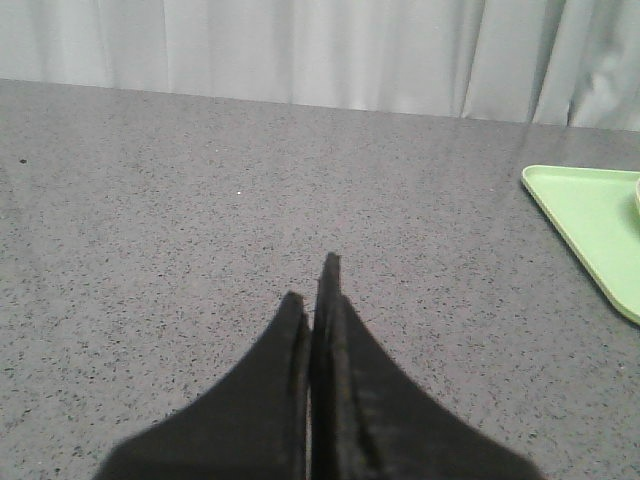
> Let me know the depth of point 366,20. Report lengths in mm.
682 mm.
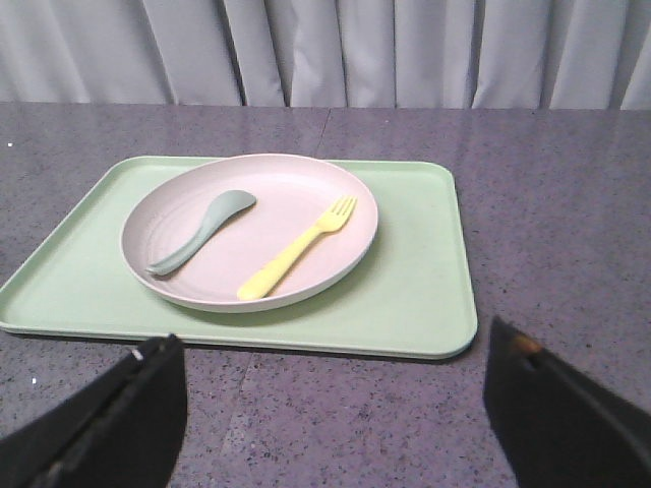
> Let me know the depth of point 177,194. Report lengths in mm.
500 mm.
